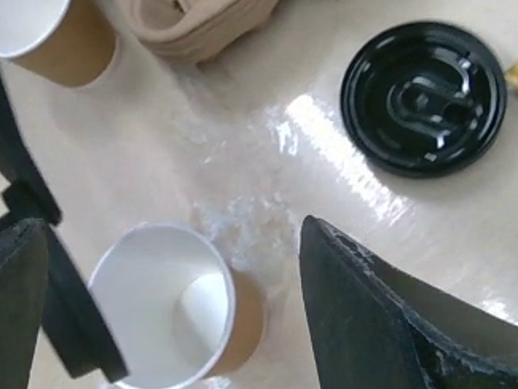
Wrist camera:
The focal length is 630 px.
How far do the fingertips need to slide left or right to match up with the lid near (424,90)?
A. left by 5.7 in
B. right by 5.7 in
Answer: B. right by 5.7 in
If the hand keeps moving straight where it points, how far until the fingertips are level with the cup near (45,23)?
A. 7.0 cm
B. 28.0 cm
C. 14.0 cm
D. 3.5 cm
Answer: B. 28.0 cm
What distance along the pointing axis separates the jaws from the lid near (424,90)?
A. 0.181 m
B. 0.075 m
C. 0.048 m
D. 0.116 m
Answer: A. 0.181 m
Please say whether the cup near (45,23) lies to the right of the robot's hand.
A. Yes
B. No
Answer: B. No
